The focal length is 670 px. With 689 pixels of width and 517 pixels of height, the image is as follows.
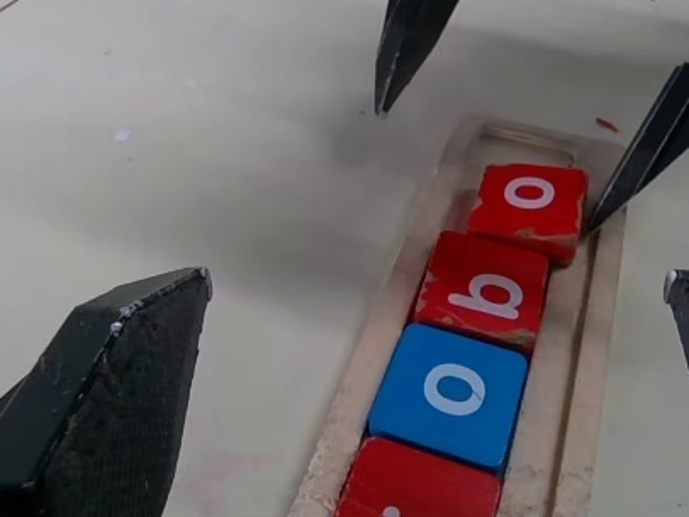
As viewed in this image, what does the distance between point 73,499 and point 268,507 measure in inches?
3.43

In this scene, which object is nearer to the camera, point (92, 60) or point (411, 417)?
point (411, 417)

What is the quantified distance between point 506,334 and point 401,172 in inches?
2.85

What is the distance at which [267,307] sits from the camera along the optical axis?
7.08 inches

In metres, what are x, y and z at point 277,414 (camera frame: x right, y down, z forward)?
(-0.016, 0.037, 0.160)

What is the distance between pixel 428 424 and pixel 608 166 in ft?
0.367

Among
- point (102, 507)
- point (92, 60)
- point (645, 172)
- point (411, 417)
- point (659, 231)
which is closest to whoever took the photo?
point (102, 507)

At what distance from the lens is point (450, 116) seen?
0.231 m

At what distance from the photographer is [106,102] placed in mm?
237

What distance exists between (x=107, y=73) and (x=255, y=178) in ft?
0.269

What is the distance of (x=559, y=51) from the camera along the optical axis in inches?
10.04

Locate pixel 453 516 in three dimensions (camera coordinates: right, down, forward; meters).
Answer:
(0.022, 0.052, 0.134)

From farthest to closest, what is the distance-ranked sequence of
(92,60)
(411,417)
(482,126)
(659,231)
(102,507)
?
1. (92,60)
2. (482,126)
3. (659,231)
4. (411,417)
5. (102,507)

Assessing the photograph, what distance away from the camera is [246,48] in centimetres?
25.8

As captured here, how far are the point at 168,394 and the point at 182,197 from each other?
0.127 m

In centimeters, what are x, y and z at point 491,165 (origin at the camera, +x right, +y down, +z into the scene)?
(4.7, -3.0, 21.0)

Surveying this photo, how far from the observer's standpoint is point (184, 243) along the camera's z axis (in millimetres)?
195

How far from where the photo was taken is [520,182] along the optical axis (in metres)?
0.193

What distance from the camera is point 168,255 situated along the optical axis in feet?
0.629

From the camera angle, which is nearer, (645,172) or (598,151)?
(645,172)

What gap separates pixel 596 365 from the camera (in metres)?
0.162

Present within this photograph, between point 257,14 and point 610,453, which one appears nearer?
point 610,453

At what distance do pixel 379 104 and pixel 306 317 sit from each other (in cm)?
7.5
